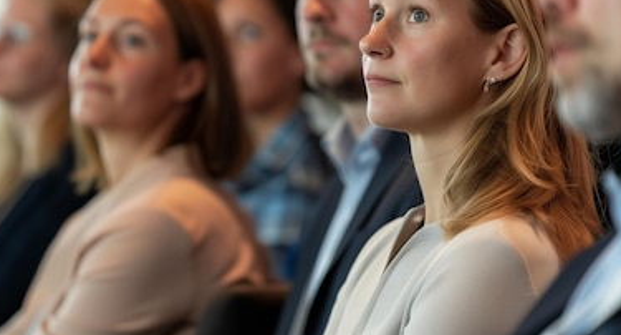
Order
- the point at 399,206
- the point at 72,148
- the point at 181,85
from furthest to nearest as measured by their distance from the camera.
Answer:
the point at 72,148 → the point at 181,85 → the point at 399,206

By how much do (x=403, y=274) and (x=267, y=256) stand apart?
1772 mm

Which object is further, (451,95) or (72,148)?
(72,148)

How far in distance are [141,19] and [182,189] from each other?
0.45 m

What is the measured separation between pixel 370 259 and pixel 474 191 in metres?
0.42

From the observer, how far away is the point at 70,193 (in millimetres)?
6051

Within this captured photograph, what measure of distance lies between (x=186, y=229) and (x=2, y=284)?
1.33 m

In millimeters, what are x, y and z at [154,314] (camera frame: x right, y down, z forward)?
(-243, 229, 4564)

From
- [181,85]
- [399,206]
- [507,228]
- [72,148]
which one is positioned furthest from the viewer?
[72,148]

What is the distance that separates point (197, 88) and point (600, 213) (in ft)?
6.17

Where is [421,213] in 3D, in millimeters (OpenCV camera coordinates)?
(133, 55, 3503)

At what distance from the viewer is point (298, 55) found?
22.4ft

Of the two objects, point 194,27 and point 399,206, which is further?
point 194,27

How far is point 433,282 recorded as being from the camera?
308 cm

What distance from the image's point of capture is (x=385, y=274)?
11.2ft

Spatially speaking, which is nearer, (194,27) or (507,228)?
(507,228)

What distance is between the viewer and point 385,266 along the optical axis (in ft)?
11.4

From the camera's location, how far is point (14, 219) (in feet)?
20.0

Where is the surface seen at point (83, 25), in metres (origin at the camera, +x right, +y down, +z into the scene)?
(-0.41, -0.26, 5.31)

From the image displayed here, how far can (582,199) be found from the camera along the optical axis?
3304 millimetres

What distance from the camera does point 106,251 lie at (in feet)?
15.1

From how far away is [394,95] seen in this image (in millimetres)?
3307

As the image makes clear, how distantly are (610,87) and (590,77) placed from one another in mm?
25
